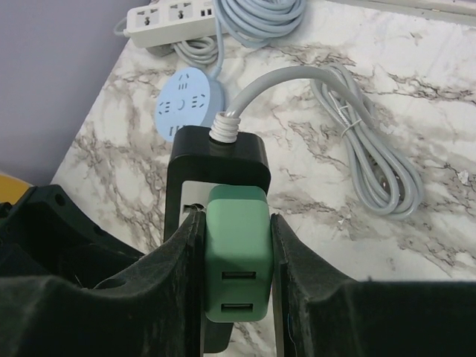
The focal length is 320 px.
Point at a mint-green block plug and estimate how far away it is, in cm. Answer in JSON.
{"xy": [238, 245], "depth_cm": 12.2}
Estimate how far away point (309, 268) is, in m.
0.083
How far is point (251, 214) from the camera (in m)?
0.131
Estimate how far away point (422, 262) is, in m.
0.293
